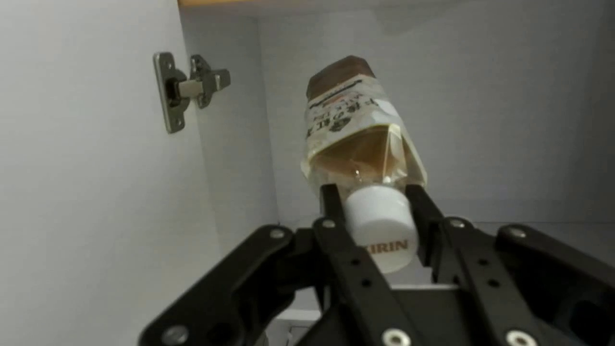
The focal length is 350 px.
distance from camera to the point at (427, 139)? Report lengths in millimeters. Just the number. 576
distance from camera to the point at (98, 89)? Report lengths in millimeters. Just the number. 212
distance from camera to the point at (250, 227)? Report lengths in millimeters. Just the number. 507
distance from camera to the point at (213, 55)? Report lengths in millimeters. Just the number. 376
